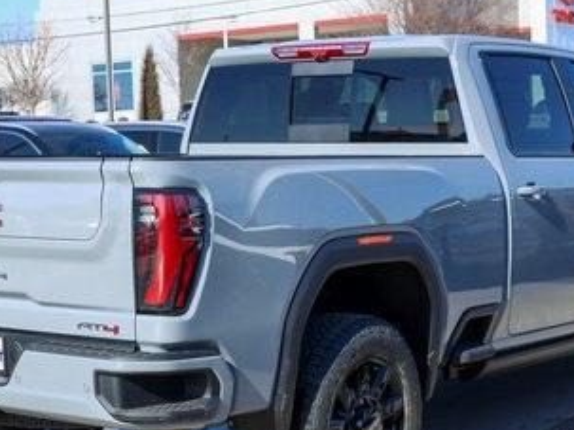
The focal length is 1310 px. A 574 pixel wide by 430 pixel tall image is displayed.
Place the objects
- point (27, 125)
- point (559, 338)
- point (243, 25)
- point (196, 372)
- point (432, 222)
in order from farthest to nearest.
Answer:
point (243, 25)
point (27, 125)
point (559, 338)
point (432, 222)
point (196, 372)

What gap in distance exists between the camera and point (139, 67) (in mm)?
57720

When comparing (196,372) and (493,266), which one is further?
(493,266)

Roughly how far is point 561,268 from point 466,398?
68.8 inches

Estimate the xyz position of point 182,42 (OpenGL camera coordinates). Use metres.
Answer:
(-4.46, 7.36, -56.27)

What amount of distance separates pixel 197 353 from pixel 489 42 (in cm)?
281

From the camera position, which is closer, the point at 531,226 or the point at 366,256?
the point at 366,256

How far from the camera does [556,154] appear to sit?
21.7ft

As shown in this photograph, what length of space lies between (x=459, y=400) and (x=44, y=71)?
54768 millimetres

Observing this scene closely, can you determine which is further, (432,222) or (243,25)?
(243,25)

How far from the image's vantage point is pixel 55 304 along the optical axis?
184 inches

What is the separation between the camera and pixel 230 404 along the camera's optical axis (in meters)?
4.59

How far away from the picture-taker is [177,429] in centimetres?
449

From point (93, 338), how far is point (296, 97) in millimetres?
2545

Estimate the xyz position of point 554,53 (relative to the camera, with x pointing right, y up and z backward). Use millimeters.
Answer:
(1414, 851, -7000)

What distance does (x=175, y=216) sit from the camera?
4380 mm

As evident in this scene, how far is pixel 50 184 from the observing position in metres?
4.63

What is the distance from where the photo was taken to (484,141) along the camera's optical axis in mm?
6138

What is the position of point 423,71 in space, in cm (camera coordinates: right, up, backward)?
(66, 69, -638)

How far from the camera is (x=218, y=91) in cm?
714

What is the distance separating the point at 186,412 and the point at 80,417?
1.28ft

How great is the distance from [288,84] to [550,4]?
4655 cm

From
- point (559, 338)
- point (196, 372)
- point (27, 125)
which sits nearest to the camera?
point (196, 372)
